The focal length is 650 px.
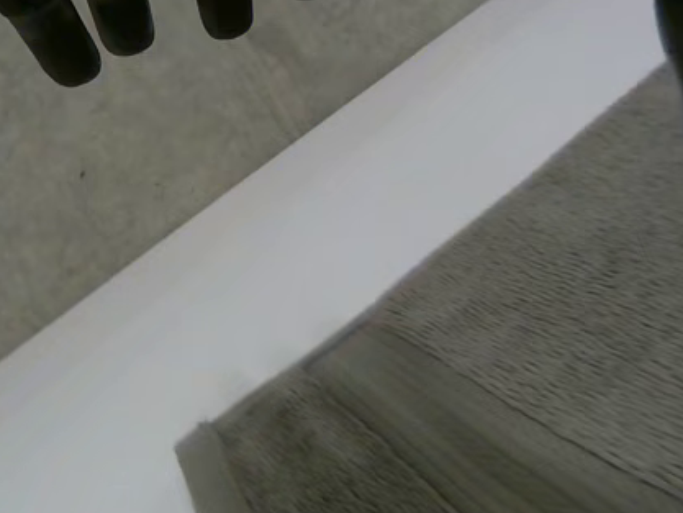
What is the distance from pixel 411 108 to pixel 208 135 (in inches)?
8.63

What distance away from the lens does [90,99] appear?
60.7cm

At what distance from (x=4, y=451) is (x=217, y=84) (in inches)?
15.74

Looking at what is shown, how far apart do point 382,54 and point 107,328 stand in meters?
0.434

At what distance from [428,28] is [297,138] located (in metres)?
0.212

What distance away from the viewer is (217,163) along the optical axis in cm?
67.5

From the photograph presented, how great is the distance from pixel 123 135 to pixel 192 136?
6.9 cm

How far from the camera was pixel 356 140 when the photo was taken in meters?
0.593

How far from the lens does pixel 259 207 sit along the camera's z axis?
58.5cm

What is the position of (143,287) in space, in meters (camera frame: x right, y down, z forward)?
(-0.176, 0.027, 0.566)

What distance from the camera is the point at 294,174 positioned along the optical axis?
1.989ft

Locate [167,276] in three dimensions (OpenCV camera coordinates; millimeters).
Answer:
(-151, 17, 557)

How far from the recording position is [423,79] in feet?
2.091

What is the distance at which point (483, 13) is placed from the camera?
2.415 ft

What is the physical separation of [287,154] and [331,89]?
0.333ft

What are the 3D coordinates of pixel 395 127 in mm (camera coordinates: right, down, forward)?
(47, -114, 563)

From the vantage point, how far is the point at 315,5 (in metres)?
0.691

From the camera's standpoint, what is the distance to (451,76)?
1.963 ft
